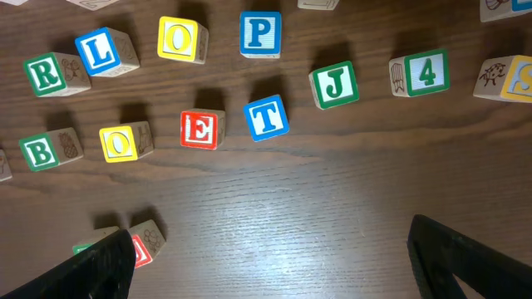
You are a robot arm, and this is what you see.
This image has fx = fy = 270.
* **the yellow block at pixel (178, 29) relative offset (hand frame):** 0.065 m left, 0.069 m up and 0.148 m forward
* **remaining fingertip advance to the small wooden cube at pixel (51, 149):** 0.137 m
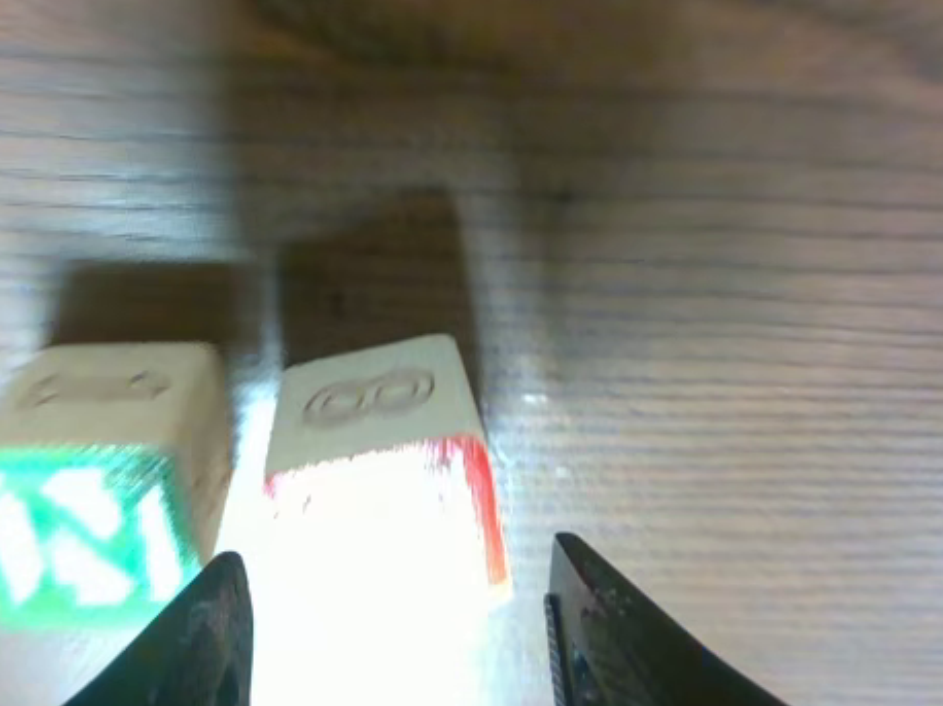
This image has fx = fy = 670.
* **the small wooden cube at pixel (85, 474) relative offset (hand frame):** 0.037 m left, 0.023 m up and 0.002 m back
